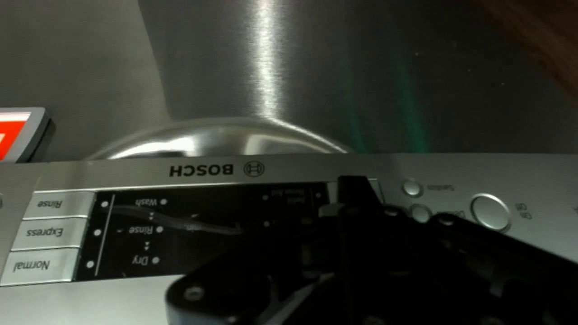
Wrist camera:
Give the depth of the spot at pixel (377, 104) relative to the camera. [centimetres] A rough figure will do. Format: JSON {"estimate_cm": 26}
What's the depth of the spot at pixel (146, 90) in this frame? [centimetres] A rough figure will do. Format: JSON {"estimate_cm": 25}
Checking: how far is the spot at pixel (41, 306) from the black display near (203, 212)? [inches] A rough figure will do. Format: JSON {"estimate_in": 3}
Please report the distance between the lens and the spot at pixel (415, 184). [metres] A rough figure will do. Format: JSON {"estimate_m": 0.19}
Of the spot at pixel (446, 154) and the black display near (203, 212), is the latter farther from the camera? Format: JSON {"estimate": false}
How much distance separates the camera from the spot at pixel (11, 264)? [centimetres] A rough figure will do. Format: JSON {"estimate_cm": 15}
